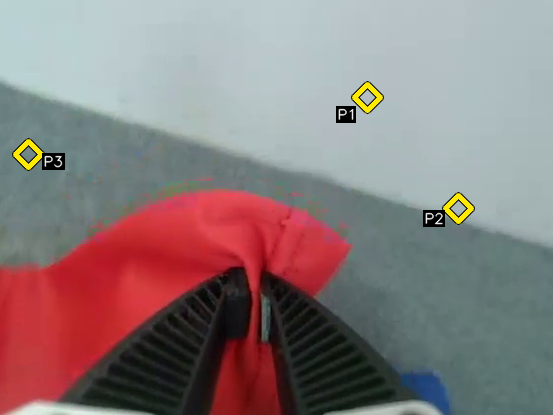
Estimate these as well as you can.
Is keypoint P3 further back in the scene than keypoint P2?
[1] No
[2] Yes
1
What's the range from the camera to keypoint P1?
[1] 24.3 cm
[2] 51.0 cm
2
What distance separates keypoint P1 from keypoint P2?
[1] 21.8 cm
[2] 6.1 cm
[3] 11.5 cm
1
